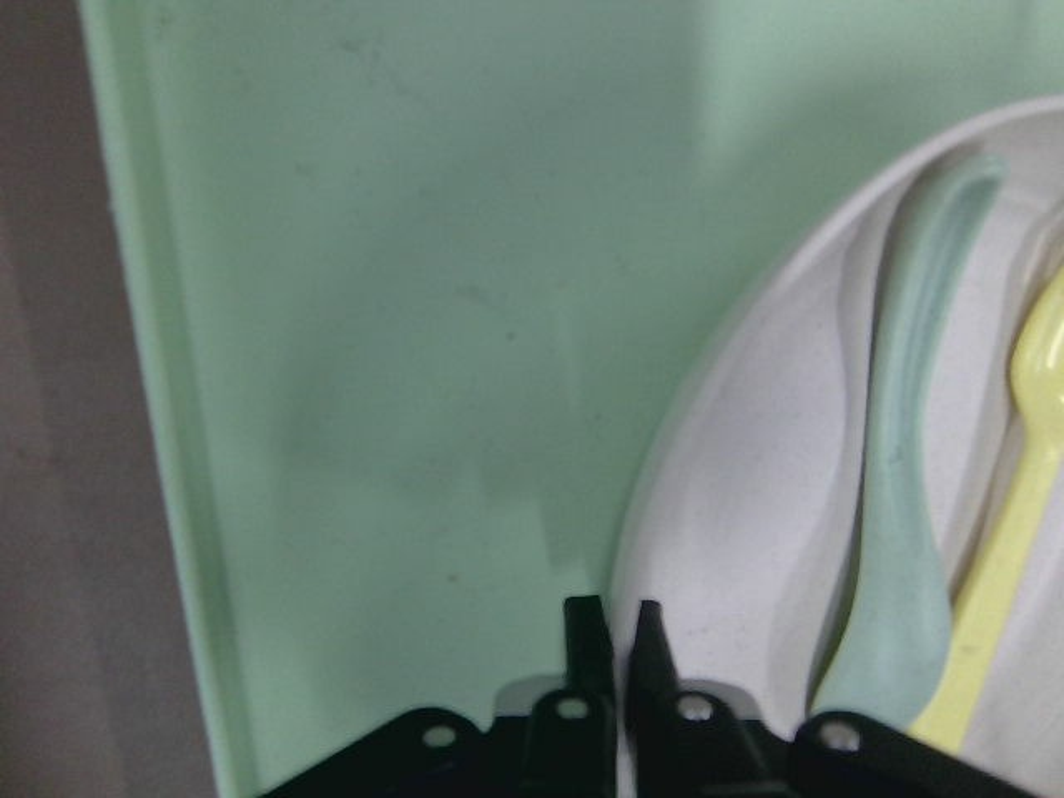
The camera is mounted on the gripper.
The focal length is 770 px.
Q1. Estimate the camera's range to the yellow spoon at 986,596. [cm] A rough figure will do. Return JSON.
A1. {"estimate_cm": 19}

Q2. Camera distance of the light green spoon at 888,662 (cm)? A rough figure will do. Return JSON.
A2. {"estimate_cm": 18}

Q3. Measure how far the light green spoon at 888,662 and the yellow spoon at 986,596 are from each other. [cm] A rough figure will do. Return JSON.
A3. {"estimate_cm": 3}

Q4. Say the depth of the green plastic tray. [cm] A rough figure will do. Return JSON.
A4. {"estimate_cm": 15}

